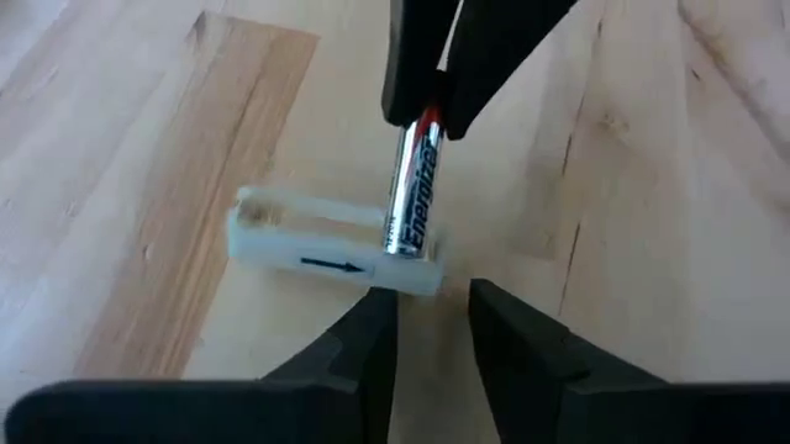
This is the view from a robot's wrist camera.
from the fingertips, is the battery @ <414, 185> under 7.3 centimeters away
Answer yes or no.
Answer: Yes
